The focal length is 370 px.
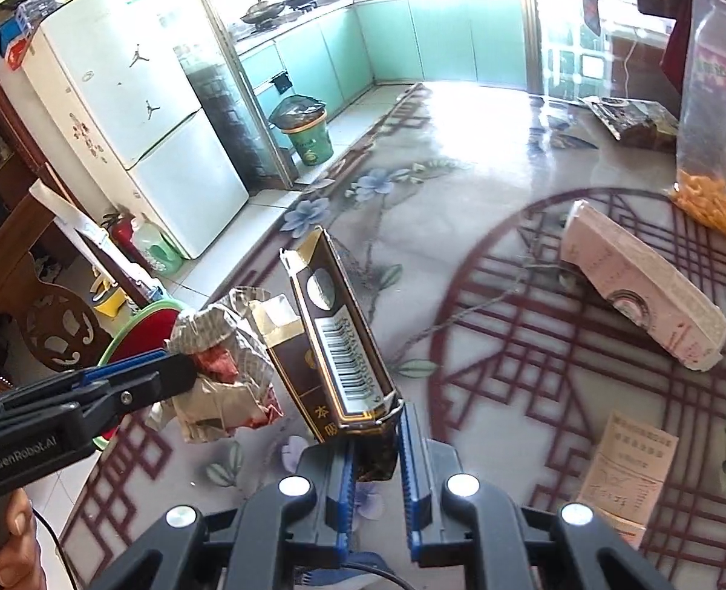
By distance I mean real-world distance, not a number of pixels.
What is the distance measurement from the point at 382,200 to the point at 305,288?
0.302 metres

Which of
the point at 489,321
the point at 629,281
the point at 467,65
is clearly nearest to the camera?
the point at 629,281

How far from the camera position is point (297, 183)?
75.89 inches

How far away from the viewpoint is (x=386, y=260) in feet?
1.140

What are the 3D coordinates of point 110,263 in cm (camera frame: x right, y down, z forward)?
(-51.2, -7.2, 62.8)

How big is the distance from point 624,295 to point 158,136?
174.3 centimetres

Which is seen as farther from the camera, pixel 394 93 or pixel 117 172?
pixel 394 93

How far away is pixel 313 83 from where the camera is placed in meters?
2.111

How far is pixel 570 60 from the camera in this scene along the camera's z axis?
77.4 cm

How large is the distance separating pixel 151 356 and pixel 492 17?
256.5 cm

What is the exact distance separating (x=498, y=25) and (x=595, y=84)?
150.3cm

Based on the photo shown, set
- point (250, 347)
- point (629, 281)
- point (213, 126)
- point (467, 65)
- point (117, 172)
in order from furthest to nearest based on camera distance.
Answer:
point (467, 65), point (213, 126), point (117, 172), point (629, 281), point (250, 347)

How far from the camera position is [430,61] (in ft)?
7.417

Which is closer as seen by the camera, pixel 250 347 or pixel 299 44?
pixel 250 347

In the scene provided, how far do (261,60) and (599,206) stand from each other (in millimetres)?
2012

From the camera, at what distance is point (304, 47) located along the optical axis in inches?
75.64

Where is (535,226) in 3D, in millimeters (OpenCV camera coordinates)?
(164, -68, 328)

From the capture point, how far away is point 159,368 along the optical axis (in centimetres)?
14.7

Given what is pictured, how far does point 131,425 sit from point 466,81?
2.724 meters

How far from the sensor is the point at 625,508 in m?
0.150

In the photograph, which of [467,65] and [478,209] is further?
[467,65]

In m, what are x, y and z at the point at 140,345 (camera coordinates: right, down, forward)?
(-0.382, 0.080, 0.552)

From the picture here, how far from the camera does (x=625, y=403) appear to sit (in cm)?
20.6
